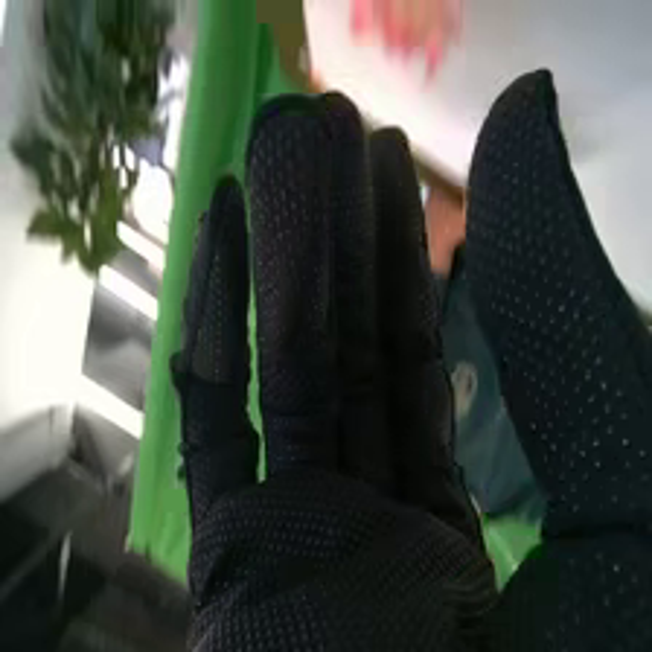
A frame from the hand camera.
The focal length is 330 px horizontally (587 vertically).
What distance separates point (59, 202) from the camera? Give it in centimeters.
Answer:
222.1cm
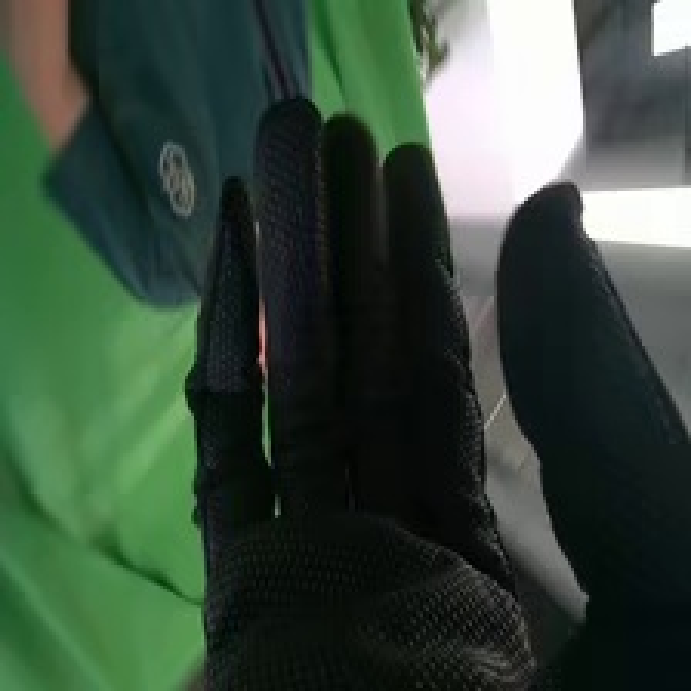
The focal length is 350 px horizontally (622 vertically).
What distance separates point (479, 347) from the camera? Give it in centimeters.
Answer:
341.0cm
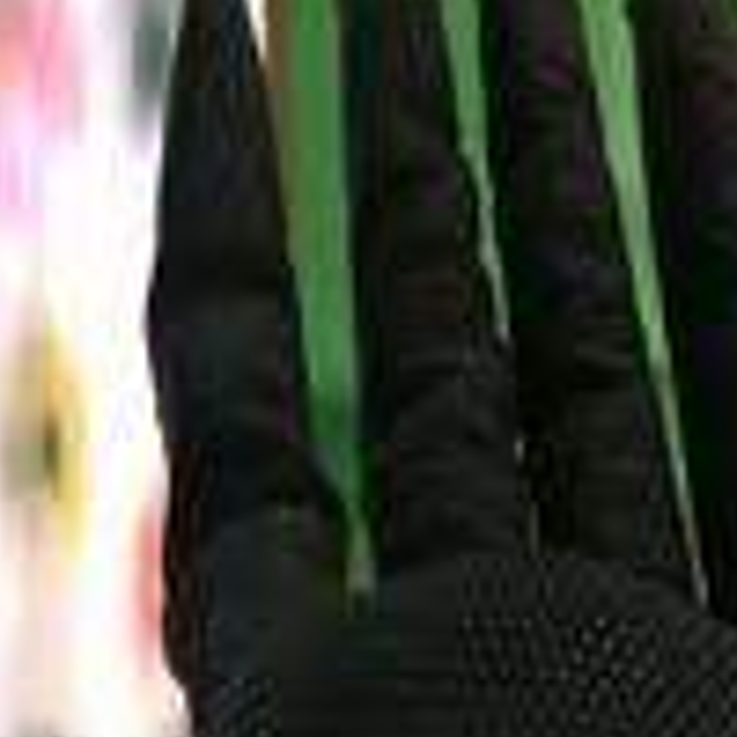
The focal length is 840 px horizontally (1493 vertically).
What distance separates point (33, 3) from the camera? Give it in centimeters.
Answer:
27.6cm
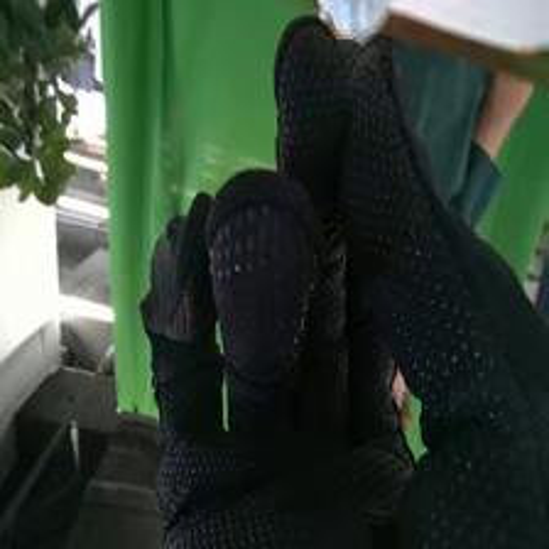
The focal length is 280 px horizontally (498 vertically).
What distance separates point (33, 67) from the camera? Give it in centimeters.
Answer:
209.1cm
